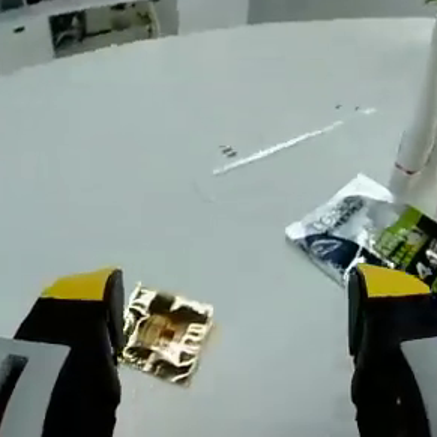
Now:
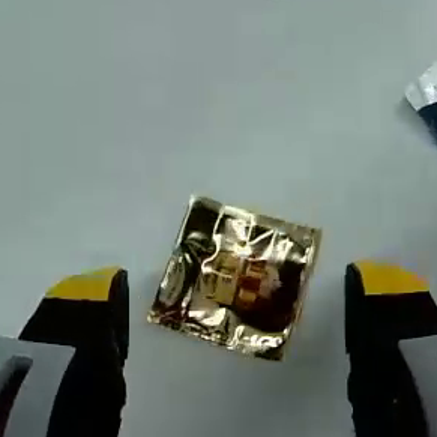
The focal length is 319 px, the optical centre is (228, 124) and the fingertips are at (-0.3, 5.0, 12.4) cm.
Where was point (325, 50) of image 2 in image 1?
[236, 209]
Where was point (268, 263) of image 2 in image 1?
[180, 324]
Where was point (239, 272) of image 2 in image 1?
[162, 328]
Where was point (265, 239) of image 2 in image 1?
[180, 309]
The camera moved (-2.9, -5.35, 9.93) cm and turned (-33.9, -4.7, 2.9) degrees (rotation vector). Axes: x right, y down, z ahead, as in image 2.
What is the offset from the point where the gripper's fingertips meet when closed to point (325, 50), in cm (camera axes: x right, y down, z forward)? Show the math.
Match in image 1: (236, 209)
Lens distortion: too large to triangulate
Depth ≈ 18.5 cm
Right of the camera ≈ 5.9 cm
Down from the camera ≈ -4.5 cm
Offset = (right, down, depth) - fingertips = (5.9, -4.5, 18.5) - (-0.3, 5.0, 12.4) = (6.2, -9.5, 6.1) cm
Between the fingers? no
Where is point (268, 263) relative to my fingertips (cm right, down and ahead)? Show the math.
Match in image 1: (180, 324)
Lens distortion: too large to triangulate
Depth ≈ 13.6 cm
Right of the camera ≈ 1.8 cm
Down from the camera ≈ 6.4 cm
Offset = (right, down, depth) - fingertips = (1.8, 6.4, 13.6) - (-0.3, 5.0, 12.4) = (2.1, 1.4, 1.2) cm
Between the fingers? maybe
